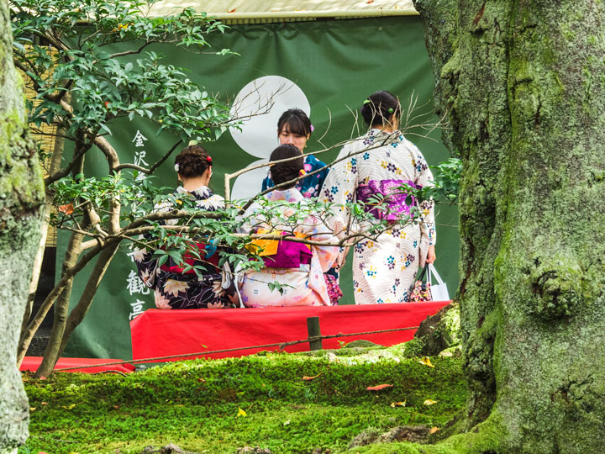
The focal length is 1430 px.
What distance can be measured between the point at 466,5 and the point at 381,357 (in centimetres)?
480

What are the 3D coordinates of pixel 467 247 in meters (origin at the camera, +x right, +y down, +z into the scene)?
(0.56, 0.07, 4.85)

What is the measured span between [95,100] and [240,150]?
8.75 meters

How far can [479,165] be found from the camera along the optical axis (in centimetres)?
465

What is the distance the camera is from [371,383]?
793cm

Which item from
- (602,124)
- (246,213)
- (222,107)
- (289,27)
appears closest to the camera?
(602,124)

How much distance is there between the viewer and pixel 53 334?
8.93m

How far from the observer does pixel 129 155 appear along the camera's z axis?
15.6m

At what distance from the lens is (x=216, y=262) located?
35.4 feet

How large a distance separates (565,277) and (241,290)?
7.85 meters

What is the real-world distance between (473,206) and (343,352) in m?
4.94

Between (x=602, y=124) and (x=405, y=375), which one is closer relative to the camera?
(x=602, y=124)

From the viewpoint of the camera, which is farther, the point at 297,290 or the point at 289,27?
the point at 289,27

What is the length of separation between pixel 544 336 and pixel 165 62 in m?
11.7

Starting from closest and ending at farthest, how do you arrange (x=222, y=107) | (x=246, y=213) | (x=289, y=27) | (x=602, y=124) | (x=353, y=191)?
1. (x=602, y=124)
2. (x=222, y=107)
3. (x=246, y=213)
4. (x=353, y=191)
5. (x=289, y=27)

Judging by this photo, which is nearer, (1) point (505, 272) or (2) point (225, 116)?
(1) point (505, 272)

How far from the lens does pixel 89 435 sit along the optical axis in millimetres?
6441

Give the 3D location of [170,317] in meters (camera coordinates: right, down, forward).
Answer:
(-0.98, 0.67, 10.70)

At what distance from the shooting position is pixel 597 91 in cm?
410

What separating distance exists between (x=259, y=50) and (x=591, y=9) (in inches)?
451

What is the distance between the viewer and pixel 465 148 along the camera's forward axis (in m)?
4.89

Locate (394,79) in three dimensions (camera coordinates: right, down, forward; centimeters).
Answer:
(98, -157, 1525)

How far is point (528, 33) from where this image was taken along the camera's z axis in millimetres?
4297
